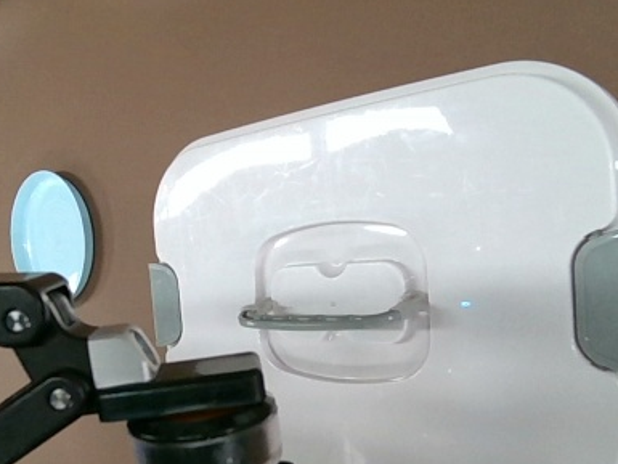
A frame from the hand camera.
Judging from the image, how far is the surface at (227, 325) from the switch at (209, 443)? In centimetres, please. Leave out the unit.
31
What's the depth to the surface at (551, 198)? In centimetres, please. Leave out the unit.
31
Work out how far the switch at (209, 443) is from the camera's viewpoint. In centimetres, please. Leave out the unit.
13
Judge whether the surface at (427, 40) lies more than 95 cm away from the camera.
no
Let me know the depth of the surface at (21, 44). In centimetres, please. Leave out the unit.
86
